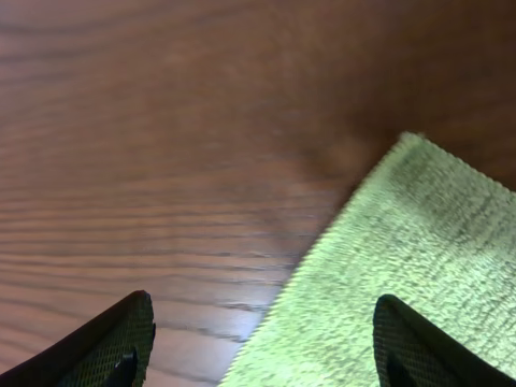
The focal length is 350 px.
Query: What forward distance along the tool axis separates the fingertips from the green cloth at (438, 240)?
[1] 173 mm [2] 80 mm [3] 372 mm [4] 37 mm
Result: [4]
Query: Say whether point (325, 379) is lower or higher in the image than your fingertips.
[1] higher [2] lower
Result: [2]
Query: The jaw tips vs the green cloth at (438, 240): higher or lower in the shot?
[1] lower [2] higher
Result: [1]
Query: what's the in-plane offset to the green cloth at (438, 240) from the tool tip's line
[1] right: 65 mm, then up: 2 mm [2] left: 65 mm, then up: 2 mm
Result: [1]
